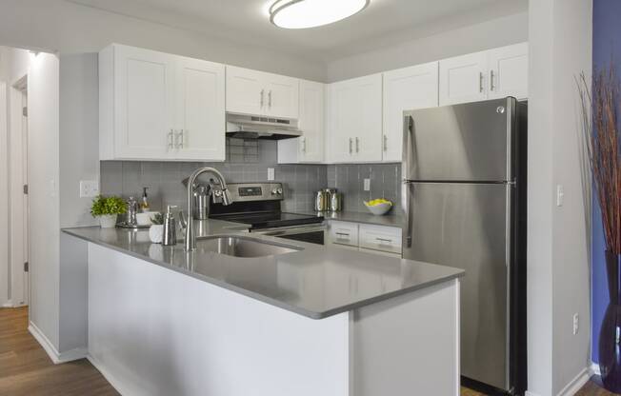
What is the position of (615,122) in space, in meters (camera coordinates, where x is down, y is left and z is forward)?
(-0.45, -1.81, 2.62)

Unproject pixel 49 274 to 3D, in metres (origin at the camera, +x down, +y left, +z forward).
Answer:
(0.54, 1.83, 3.10)

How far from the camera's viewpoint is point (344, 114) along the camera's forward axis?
13.4ft

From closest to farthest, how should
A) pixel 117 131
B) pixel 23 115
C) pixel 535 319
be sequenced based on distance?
pixel 535 319 < pixel 117 131 < pixel 23 115

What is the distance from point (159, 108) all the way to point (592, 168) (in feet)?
9.27

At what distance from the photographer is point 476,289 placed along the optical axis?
260cm

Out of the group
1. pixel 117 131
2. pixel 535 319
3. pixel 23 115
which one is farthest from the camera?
pixel 23 115

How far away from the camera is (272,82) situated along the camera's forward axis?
3795 mm

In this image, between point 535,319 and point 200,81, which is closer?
point 535,319

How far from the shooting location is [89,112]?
3047 millimetres

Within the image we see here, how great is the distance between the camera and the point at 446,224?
2.74 meters

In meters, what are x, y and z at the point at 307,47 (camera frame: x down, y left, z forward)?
(-1.42, 0.03, 4.16)

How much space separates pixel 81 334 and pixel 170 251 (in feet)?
4.92

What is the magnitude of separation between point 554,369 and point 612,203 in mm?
985

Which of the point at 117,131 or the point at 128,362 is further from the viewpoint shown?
the point at 117,131

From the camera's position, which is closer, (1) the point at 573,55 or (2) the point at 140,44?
(1) the point at 573,55

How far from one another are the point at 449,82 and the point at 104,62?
245cm

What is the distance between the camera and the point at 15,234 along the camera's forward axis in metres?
4.16

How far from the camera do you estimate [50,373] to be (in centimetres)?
281

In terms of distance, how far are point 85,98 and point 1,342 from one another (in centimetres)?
193

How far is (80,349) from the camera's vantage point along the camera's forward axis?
3020 millimetres

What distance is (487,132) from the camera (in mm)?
2535

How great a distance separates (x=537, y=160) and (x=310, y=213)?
2.26m
